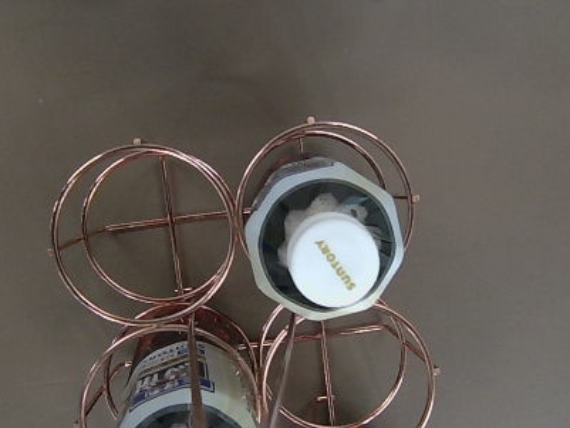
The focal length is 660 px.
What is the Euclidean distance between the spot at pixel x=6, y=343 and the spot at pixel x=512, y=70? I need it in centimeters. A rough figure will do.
37 centimeters
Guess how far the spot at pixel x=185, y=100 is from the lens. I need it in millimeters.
427 millimeters
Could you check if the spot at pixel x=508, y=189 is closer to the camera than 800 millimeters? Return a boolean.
True
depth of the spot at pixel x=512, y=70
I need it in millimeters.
434 millimeters
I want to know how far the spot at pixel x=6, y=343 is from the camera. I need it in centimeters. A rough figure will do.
43 centimeters
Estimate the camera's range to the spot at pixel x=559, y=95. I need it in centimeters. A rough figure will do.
44 centimeters
